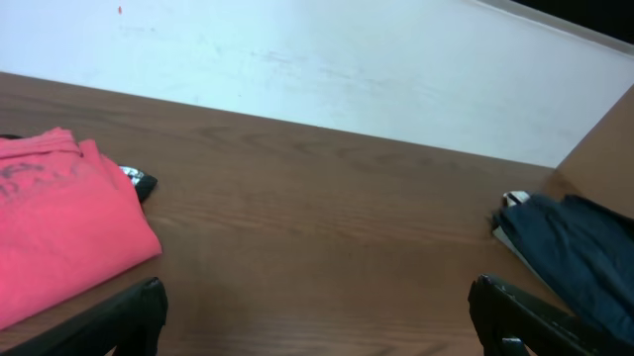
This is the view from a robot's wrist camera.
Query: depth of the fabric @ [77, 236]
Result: Approx. 35 cm
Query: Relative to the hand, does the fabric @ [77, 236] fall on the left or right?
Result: Left
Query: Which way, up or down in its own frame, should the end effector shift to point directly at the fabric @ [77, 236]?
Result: Down
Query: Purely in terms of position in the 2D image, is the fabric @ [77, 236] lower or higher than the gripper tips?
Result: Higher
